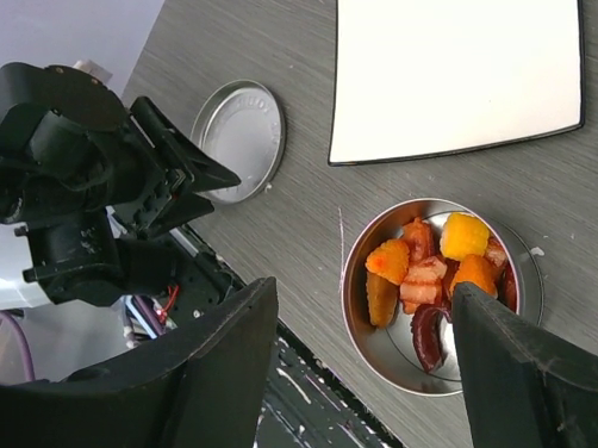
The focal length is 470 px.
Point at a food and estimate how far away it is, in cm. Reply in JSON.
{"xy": [380, 291], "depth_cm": 36.9}
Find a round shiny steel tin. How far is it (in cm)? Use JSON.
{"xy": [237, 128], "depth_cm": 52.3}
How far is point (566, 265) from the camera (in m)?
0.34
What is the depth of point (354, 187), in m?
0.44
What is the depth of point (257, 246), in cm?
48.9
